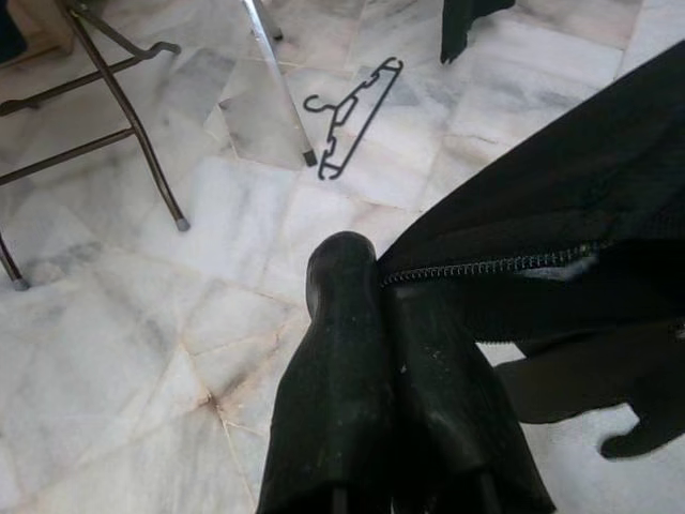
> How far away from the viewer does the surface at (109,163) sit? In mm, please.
1045 millimeters
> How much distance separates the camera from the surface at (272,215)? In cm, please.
87.9 centimeters
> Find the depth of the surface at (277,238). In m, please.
0.861 meters
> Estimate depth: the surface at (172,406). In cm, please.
78.3 centimeters
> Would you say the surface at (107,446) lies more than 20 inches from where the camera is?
yes
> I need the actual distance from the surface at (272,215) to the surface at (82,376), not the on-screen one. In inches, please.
19.4 inches
